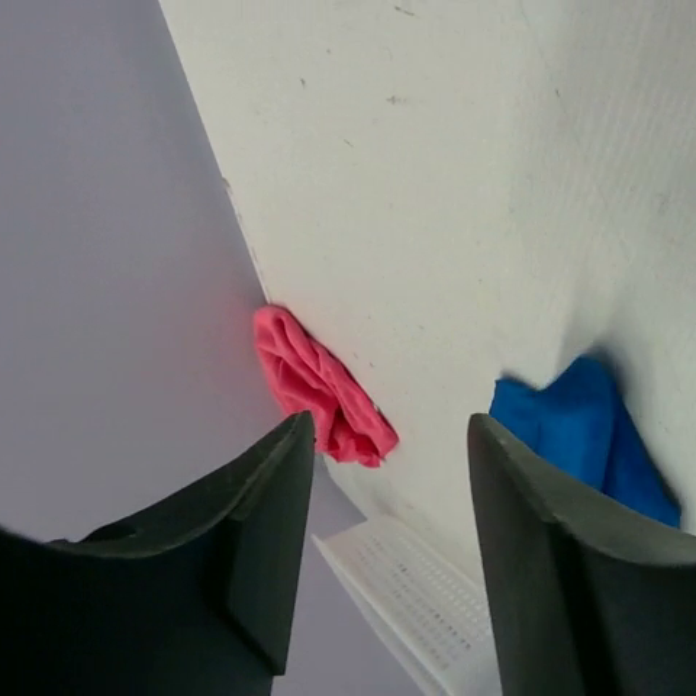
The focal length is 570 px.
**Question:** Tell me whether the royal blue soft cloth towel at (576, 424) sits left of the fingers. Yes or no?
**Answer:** no

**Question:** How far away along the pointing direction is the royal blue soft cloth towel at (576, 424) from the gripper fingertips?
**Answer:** Around 6.0 cm forward.

